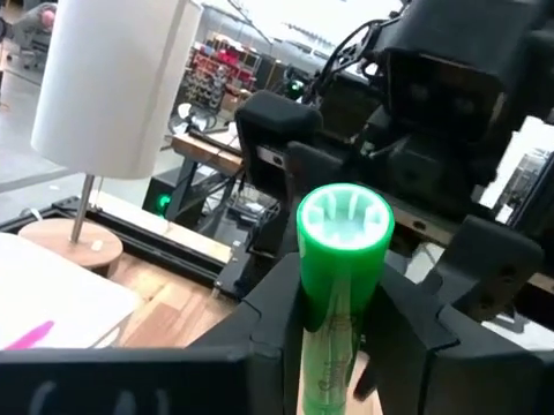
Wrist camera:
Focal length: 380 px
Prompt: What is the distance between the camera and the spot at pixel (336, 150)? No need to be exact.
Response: 174 mm

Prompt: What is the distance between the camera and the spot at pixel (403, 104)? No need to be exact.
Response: 154 mm

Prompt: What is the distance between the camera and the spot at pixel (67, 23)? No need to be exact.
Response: 449 mm

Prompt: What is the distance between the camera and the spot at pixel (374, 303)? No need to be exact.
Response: 83 mm

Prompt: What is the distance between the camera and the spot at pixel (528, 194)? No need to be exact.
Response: 556 mm

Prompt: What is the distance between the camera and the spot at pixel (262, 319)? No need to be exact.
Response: 67 mm

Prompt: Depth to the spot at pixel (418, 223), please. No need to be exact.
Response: 164 mm

